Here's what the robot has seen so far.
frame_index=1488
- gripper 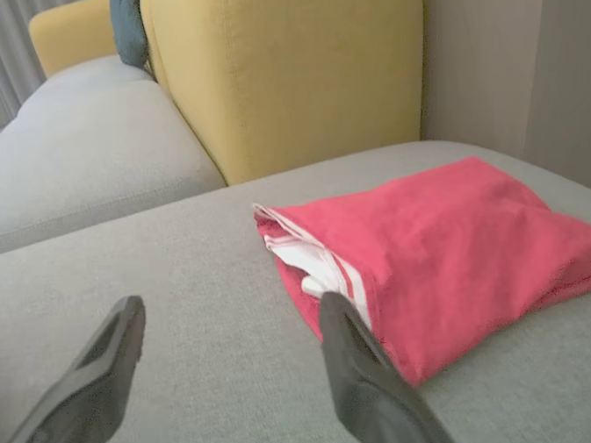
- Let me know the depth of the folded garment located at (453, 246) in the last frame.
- It's roughly 30.5 centimeters from the lens.
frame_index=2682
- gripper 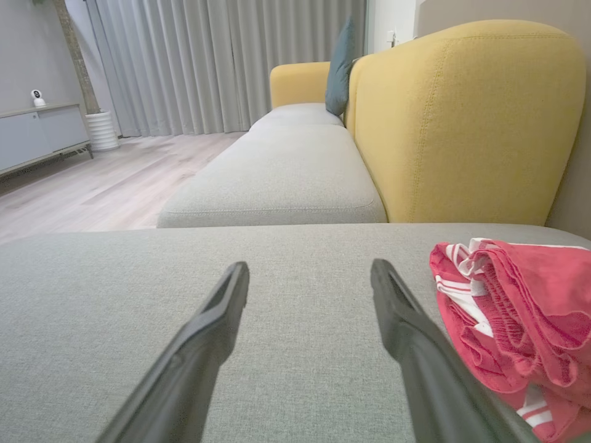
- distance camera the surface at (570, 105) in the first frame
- 59.6 centimeters.
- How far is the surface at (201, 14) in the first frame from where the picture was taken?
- The camera is 63.1 centimeters from the surface at (201, 14) in the first frame.
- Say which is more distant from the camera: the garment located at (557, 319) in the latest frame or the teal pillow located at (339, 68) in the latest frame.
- the teal pillow
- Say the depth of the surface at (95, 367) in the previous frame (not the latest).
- 7.9 centimeters, roughly.
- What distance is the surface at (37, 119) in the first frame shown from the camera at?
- The depth is 124.1 centimeters.
